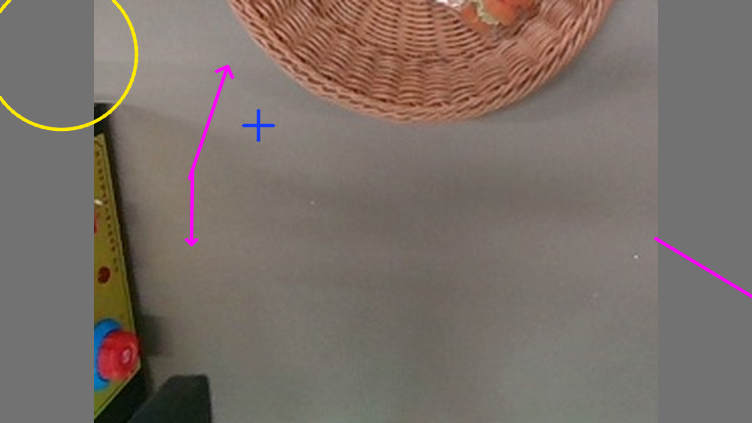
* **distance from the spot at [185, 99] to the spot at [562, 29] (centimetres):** 32.2
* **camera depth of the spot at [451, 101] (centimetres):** 56.1
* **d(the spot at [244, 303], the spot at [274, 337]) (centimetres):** 4.2
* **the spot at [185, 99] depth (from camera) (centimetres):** 67.5
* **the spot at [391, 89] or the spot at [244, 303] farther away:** spot at [244, 303]
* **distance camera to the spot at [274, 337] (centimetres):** 75.3
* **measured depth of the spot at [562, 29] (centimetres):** 53.2
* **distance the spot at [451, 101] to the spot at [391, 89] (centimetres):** 4.8
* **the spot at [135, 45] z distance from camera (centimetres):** 66.7
